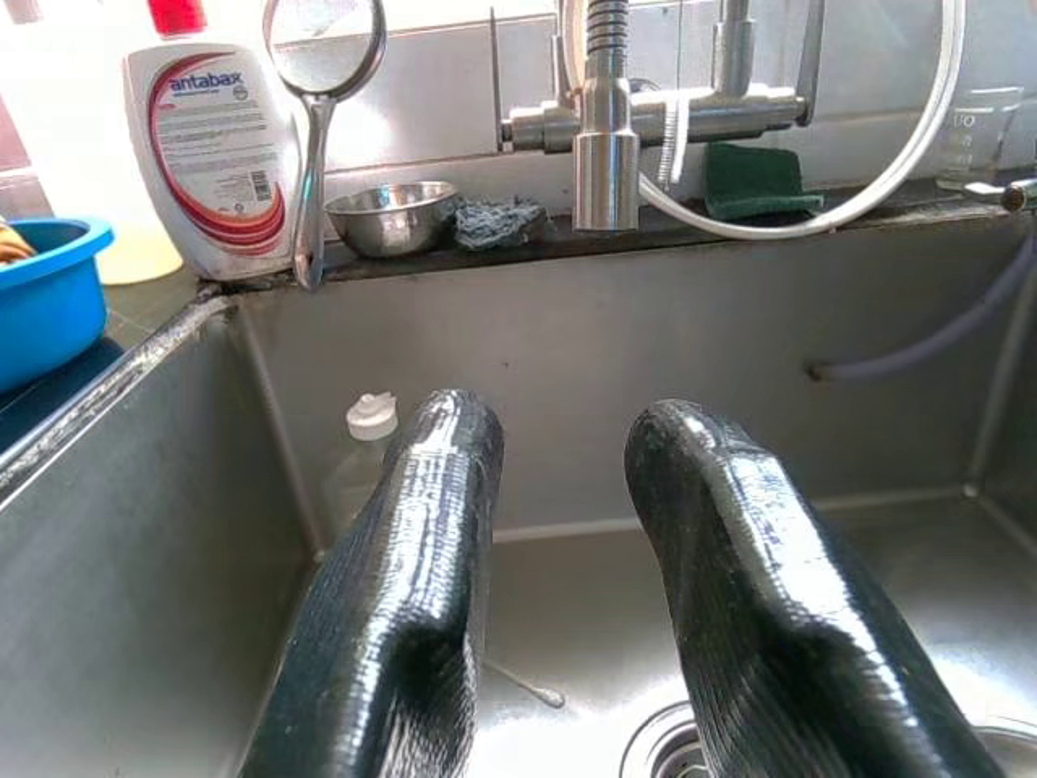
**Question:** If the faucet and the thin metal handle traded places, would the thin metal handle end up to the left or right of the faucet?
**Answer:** right

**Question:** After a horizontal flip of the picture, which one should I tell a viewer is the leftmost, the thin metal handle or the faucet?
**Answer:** the faucet

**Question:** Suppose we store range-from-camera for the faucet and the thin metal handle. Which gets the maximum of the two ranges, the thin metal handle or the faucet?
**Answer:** the thin metal handle

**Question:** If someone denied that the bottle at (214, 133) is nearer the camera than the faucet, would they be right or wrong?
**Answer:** right

